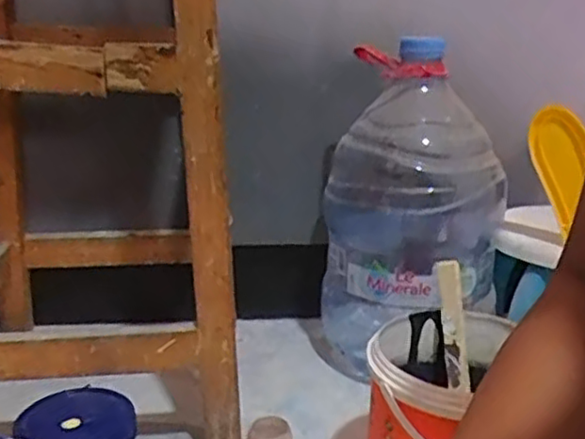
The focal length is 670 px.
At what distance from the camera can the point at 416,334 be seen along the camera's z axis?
0.728 m

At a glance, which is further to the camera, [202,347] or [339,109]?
[339,109]

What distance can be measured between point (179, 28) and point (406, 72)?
340 mm

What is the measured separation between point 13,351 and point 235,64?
0.413 m

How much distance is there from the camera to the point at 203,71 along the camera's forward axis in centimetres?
63.2

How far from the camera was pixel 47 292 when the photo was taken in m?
1.040

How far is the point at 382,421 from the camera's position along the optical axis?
24.73 inches

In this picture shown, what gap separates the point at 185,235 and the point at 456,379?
0.479 metres

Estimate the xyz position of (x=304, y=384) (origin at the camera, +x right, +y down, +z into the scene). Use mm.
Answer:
(17, 229, 929)

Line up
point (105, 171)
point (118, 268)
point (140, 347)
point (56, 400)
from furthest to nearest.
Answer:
1. point (118, 268)
2. point (105, 171)
3. point (140, 347)
4. point (56, 400)

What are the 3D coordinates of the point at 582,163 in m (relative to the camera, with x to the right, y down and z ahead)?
(0.352, -0.068, 0.821)

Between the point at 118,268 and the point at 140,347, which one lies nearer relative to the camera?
the point at 140,347

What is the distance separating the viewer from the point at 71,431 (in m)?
0.606

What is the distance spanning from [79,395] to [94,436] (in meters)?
0.074

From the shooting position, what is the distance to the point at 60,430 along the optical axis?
606 mm

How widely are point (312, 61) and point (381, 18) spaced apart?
0.124 meters

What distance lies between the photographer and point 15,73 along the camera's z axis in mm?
617

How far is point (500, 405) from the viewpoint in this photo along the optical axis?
340mm

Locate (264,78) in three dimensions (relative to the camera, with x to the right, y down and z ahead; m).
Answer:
(-0.037, -0.186, 0.884)

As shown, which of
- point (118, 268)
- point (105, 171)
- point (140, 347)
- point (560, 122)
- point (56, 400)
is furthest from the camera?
point (118, 268)

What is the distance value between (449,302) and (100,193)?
543 millimetres

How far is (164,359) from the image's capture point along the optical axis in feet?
2.374

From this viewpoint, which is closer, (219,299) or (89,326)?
(219,299)
